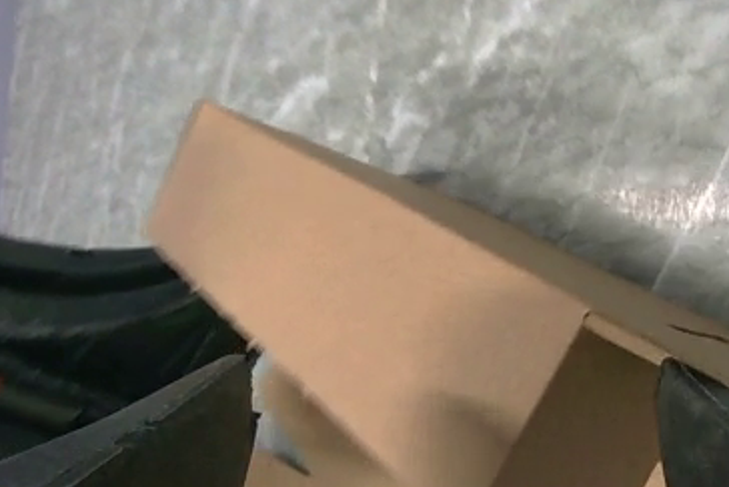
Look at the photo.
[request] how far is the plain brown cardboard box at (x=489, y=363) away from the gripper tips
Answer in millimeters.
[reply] 12mm
